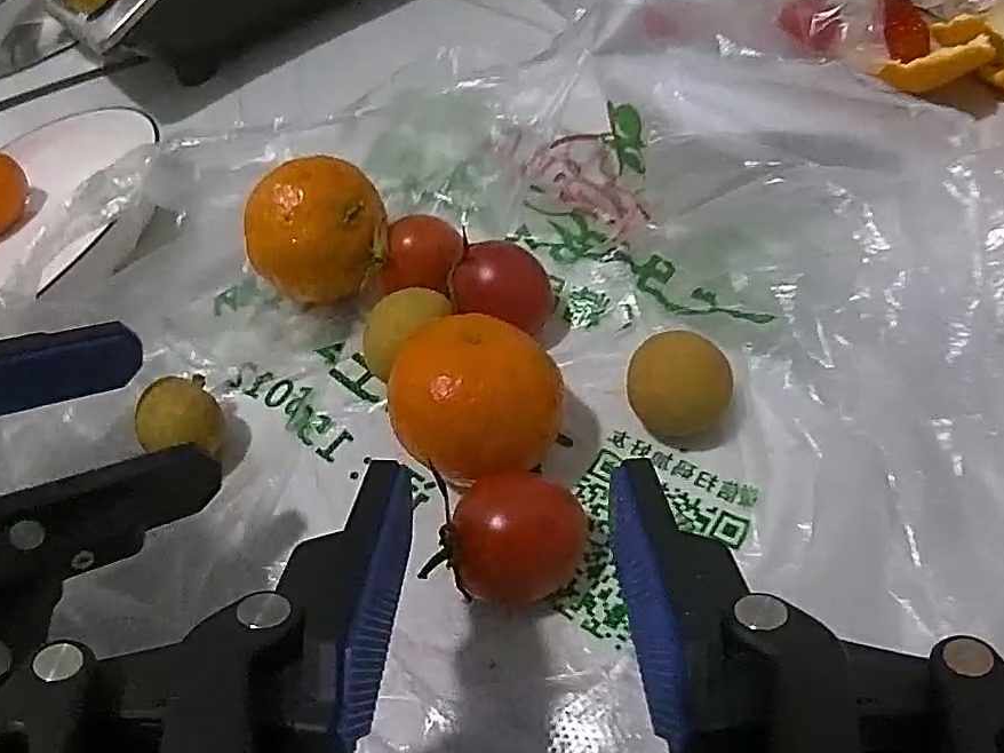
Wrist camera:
Input: Picture a shutter sliding up over the image from the bottom. Which gets covered first: the red tomato at [495, 280] or the large orange at [476, 394]?
Output: the large orange
Input: If this photo were flipped upside down, would the red tomato at [495, 280] appear below the large orange at [476, 394]?
Output: yes
